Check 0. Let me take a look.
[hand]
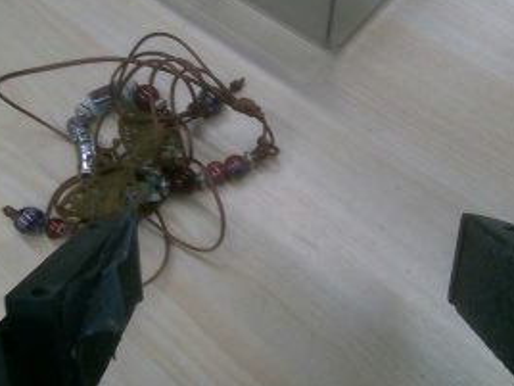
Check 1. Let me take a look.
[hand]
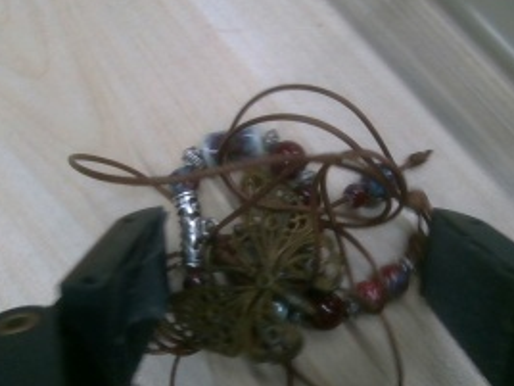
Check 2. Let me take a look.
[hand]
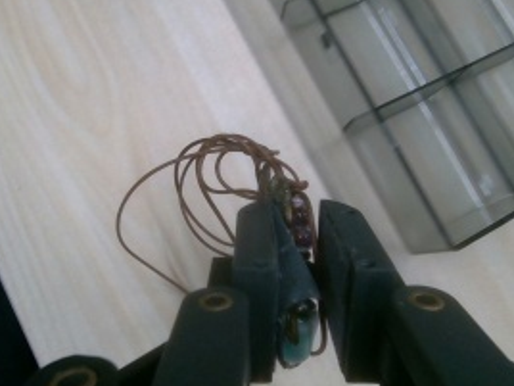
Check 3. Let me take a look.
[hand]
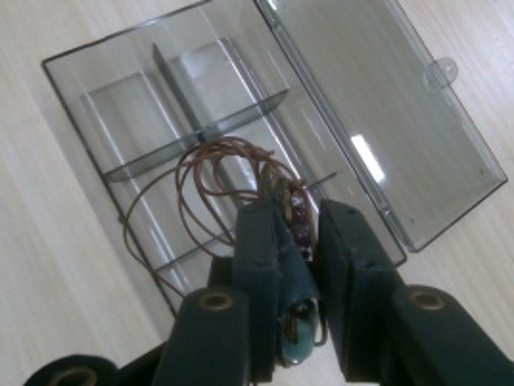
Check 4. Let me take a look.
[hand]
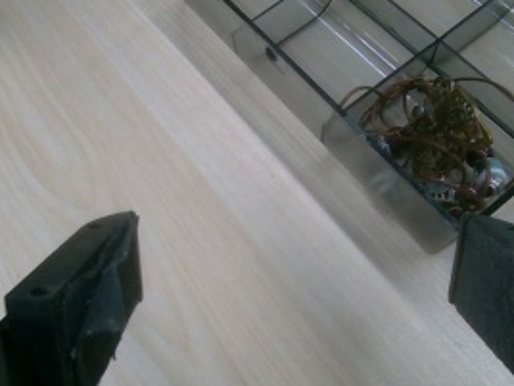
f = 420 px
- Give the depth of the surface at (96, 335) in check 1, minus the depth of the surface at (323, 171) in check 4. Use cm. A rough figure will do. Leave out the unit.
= -12
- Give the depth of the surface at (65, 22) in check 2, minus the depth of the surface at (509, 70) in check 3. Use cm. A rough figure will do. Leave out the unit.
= -13
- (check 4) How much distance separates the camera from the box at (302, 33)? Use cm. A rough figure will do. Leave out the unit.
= 21
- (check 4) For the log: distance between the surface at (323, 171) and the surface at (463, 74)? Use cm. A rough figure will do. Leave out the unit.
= 8
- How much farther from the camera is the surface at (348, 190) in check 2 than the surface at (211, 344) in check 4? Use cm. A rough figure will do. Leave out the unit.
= 3
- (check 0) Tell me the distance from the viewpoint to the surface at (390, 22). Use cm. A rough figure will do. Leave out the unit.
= 17
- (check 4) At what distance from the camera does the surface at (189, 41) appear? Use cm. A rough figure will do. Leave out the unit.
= 21
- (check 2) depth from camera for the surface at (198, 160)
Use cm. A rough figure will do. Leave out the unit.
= 18
